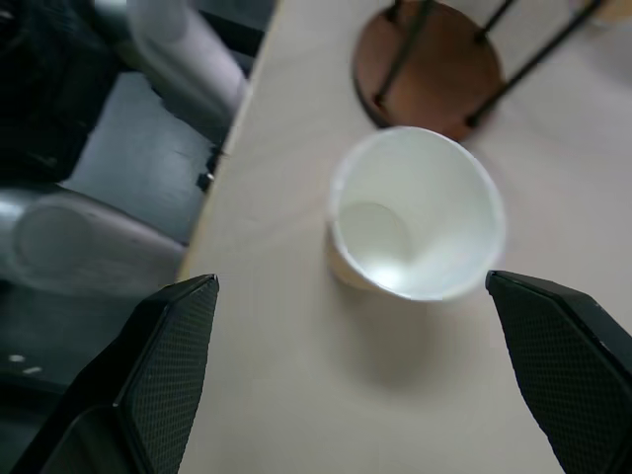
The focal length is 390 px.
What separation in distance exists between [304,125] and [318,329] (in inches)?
5.09

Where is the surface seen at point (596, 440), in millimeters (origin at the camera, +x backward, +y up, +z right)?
(-63, -33, 47)

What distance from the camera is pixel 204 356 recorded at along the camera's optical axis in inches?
3.62

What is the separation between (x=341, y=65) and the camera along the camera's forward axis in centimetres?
26.4

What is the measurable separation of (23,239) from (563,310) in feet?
1.26

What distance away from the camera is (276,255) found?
0.775 ft

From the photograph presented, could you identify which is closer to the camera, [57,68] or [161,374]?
[161,374]

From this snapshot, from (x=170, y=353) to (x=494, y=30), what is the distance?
1.056ft

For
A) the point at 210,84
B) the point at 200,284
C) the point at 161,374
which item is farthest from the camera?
the point at 210,84

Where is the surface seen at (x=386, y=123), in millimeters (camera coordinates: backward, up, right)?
(-256, 76, 50)

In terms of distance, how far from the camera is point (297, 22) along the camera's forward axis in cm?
26.5

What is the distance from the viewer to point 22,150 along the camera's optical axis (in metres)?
0.33

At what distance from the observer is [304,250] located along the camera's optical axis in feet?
0.79

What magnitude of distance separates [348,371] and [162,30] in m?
0.36

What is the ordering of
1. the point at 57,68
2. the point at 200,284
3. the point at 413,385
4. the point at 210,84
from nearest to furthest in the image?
the point at 200,284
the point at 413,385
the point at 57,68
the point at 210,84

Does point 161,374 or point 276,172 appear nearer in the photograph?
point 161,374

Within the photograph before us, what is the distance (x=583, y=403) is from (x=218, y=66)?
18.34 inches

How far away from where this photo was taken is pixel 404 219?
24.9cm

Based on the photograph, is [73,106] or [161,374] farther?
[73,106]

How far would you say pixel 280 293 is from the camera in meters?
0.23

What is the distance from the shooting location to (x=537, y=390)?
80 mm

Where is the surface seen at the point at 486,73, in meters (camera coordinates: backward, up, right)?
(-0.274, 0.117, 0.124)

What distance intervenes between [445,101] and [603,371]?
0.780 feet
